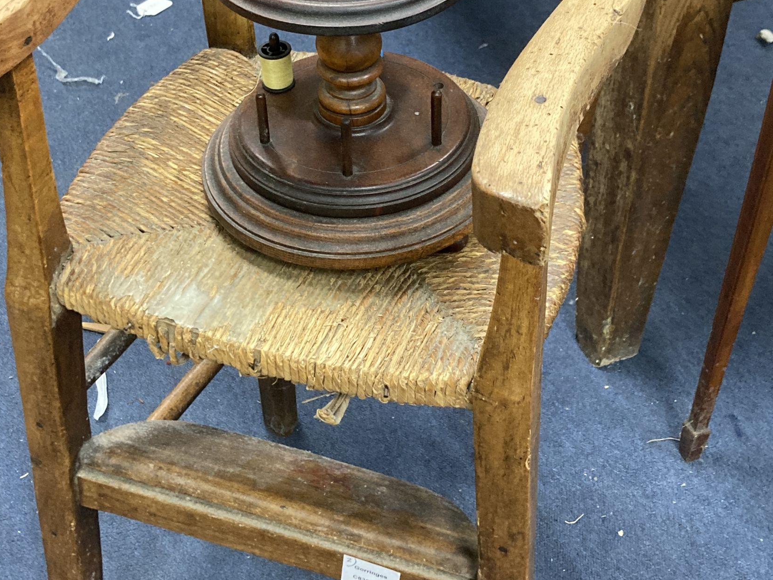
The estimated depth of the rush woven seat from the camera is 888 mm.
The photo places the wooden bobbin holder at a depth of 924 mm.
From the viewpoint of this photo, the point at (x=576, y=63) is 775 mm away.
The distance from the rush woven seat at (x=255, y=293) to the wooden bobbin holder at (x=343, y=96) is 118 mm.
